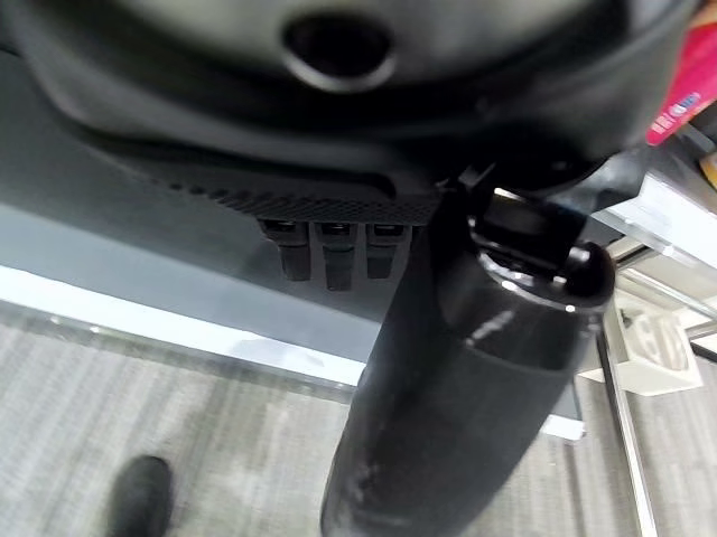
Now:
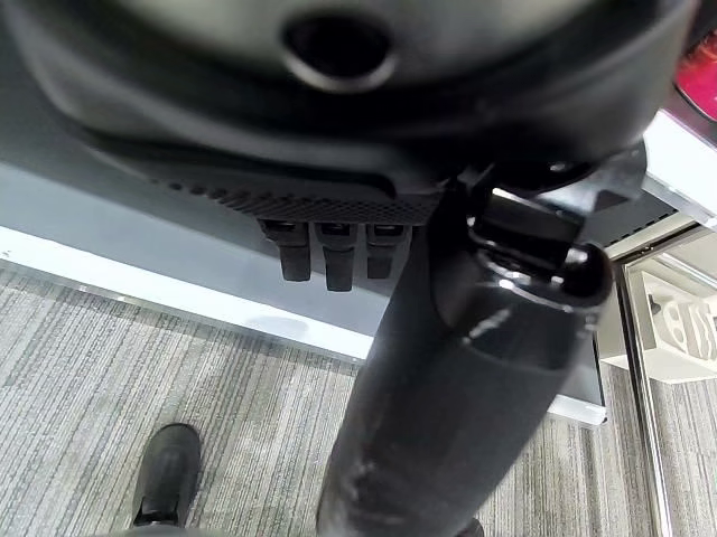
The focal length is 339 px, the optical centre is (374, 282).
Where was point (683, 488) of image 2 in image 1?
[669, 500]
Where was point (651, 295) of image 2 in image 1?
[622, 310]
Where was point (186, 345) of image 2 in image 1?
[156, 373]
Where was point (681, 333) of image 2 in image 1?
[654, 346]
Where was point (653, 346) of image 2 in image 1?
[626, 359]
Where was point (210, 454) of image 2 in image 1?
[181, 488]
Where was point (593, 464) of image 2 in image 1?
[577, 481]
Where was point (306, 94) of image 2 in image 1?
on the gripper
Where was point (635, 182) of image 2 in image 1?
on the gripper
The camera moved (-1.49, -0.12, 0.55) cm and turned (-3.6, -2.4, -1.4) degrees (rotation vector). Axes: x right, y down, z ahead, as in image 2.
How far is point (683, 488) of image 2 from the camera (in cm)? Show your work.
In image 1: (669, 500)
Lens distortion: small
With the camera's turn undone = (669, 500) rotated by (3.6, 2.4, 1.4) degrees = (677, 486)
Disparity in x = 677 - 683 = -6 px, too small to triangulate
Depth ≈ 80.1 cm
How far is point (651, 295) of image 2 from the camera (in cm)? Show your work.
In image 1: (622, 310)
Lens distortion: small
With the camera's turn undone = (622, 310) rotated by (3.6, 2.4, 1.4) degrees = (643, 296)
Disparity in x = 643 - 651 = -8 px, too small to triangulate
Depth ≈ 80.7 cm
